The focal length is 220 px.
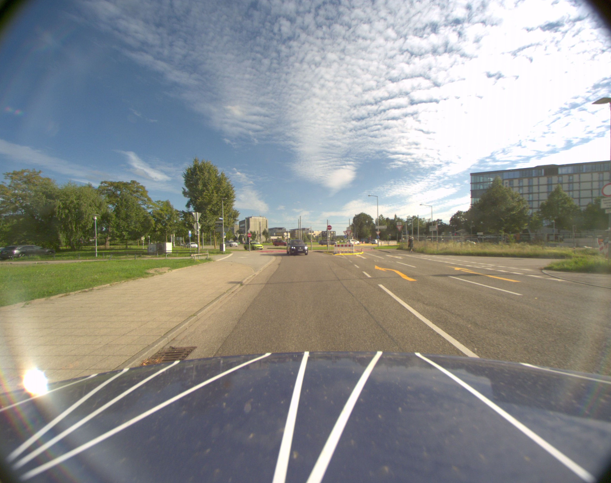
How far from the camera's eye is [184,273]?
1103 cm

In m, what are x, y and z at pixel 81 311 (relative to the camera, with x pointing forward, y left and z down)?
(5.08, 5.24, 1.64)

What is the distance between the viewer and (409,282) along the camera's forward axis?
7.95m

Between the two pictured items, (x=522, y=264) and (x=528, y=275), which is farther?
(x=522, y=264)

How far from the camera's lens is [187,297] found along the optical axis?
642cm

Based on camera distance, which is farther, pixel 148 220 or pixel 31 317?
pixel 148 220

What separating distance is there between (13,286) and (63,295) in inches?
105

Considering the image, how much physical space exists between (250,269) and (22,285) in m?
8.12

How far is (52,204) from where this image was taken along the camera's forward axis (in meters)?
30.9

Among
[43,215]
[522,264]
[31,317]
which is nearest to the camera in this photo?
[31,317]

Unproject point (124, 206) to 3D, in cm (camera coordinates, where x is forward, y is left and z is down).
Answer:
(3557, 2958, -573)

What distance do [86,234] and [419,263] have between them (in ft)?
155

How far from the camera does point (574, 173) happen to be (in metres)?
79.1

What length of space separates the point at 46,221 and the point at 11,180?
11.4 m

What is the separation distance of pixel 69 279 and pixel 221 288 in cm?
611

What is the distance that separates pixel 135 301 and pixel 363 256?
18.6 metres

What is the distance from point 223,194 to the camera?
27.7m

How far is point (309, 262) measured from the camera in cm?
1588

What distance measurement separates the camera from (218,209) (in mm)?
28804

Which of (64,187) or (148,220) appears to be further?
(148,220)

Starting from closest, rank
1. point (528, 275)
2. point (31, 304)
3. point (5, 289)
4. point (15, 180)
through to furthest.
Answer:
point (31, 304) < point (5, 289) < point (528, 275) < point (15, 180)

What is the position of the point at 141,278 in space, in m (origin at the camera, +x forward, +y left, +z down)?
(8.75, 6.59, 1.49)

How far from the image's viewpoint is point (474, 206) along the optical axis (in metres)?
48.1
